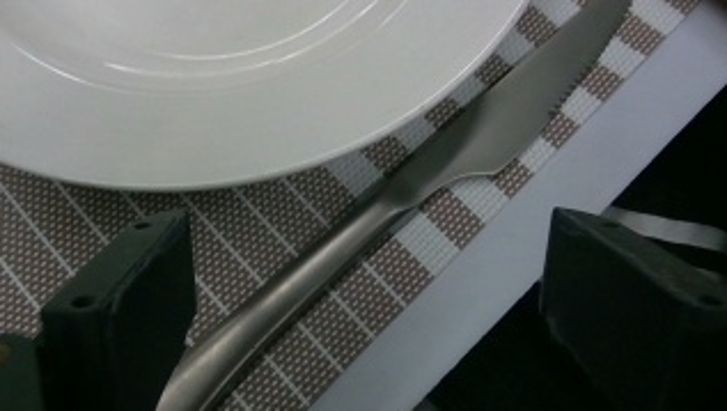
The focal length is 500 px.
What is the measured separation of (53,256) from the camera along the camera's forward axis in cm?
13.6

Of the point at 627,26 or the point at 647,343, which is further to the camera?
the point at 627,26

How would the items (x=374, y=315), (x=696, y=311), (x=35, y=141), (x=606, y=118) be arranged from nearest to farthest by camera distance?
(x=696, y=311) < (x=35, y=141) < (x=374, y=315) < (x=606, y=118)

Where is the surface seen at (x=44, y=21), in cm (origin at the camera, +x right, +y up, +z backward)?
(-9.2, 5.3, -13.7)

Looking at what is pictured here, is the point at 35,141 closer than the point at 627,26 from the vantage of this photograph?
Yes

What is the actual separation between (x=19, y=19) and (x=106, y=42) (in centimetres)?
2.3

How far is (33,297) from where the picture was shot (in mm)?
133

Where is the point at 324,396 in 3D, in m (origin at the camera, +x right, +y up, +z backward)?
(-0.011, -0.052, -0.135)

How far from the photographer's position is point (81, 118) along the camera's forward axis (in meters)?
0.117

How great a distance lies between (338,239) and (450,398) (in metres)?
0.168

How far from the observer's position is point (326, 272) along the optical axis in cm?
14.2

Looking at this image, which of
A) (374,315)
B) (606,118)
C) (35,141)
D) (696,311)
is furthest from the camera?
(606,118)

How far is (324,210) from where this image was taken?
5.82 inches

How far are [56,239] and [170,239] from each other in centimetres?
7.7

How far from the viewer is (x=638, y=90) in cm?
16.8

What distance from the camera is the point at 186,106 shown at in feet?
0.410

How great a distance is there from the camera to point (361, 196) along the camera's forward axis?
0.151 metres

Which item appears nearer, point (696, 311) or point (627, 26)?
point (696, 311)

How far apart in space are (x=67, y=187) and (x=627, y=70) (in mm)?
181

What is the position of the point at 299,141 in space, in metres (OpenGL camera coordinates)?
(-0.016, 0.015, -0.119)

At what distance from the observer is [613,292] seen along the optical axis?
0.081 metres

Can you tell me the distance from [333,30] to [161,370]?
0.112 meters

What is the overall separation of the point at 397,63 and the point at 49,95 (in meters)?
0.089
